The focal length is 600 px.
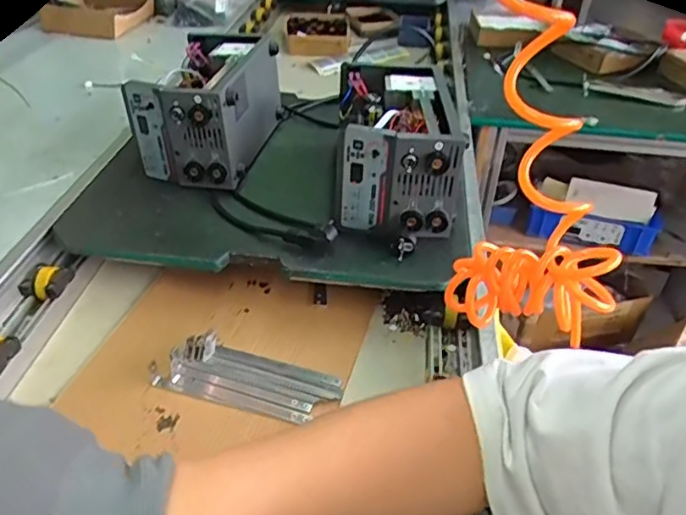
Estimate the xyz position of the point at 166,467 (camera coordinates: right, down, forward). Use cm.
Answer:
(-8.2, 9.8, 27.8)

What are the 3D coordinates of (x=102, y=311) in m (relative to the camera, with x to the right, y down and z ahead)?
(-0.339, 0.076, 0.842)

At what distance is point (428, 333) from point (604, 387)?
19.51 inches

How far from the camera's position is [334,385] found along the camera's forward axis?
2.403 ft

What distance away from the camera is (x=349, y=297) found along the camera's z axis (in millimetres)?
858

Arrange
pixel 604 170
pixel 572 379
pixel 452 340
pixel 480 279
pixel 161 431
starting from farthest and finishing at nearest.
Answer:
pixel 604 170
pixel 452 340
pixel 161 431
pixel 480 279
pixel 572 379

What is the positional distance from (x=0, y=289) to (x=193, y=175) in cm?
30.6

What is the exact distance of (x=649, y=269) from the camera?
5.474 ft

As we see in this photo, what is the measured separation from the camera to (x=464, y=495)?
1.106 feet

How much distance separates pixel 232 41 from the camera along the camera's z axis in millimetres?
1016

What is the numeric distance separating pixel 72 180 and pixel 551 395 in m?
0.847

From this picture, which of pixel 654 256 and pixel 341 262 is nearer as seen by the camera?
pixel 341 262

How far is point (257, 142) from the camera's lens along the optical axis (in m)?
1.012

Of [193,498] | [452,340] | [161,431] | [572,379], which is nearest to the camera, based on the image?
[193,498]

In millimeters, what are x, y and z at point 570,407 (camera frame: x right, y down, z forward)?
(114, 75, 300)

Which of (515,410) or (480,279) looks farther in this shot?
(480,279)

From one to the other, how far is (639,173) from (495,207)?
1.194ft

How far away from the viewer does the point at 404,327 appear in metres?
0.818

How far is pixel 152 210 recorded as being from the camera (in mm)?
873

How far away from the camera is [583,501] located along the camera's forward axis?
0.292 m

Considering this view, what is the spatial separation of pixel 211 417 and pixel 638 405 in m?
0.524

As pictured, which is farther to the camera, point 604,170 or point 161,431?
point 604,170

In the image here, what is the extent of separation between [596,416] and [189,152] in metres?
0.739
